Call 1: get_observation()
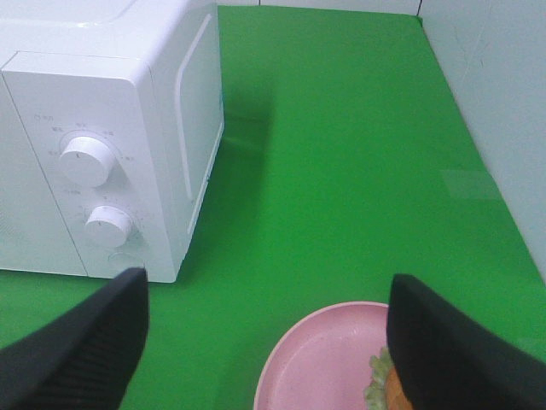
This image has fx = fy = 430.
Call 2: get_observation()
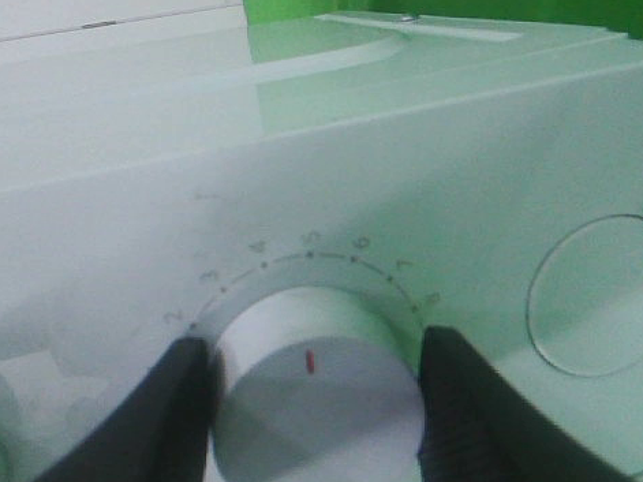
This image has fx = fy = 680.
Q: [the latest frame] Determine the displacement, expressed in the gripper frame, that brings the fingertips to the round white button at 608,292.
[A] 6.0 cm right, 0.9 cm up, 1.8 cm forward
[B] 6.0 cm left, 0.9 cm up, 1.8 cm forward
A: A
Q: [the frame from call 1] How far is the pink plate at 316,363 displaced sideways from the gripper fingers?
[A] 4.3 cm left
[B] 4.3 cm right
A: B
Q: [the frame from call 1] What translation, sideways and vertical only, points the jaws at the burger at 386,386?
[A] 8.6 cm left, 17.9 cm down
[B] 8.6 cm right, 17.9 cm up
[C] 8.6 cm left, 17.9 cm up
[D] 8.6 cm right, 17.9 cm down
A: D
